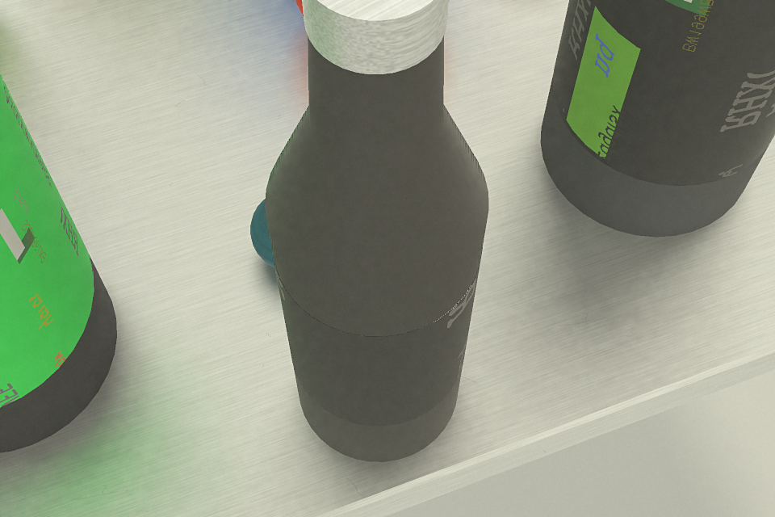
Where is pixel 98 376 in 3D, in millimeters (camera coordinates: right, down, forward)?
(-107, 44, 422)

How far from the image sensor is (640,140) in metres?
0.40

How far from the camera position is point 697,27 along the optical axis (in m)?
0.34

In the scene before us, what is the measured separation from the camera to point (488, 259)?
45.3 cm

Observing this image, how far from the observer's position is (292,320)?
0.34 meters

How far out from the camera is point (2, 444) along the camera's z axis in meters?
0.41

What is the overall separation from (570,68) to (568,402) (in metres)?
0.12

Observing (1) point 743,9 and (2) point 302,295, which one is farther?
(1) point 743,9

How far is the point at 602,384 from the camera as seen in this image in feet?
1.41

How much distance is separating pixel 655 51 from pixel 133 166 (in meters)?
0.22

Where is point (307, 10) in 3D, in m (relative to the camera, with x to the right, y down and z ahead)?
(-0.016, -0.049, 0.227)

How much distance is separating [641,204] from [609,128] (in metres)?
0.04

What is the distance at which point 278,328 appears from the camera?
43.9 centimetres

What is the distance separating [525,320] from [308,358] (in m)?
0.12

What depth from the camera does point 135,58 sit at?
497 mm

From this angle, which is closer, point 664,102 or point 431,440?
point 664,102

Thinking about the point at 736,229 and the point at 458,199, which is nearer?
the point at 458,199
